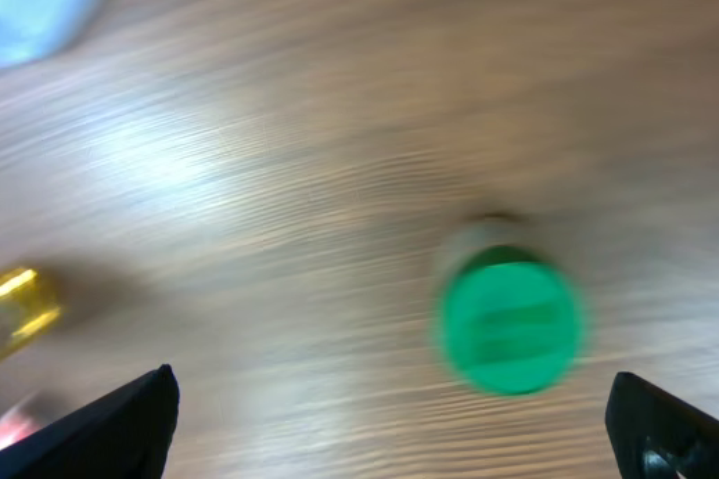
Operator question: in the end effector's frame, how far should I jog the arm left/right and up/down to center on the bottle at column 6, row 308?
left by 26.7 cm / down by 10.6 cm
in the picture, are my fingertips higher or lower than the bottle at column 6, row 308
lower
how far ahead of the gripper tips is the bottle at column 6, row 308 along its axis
18.3 cm
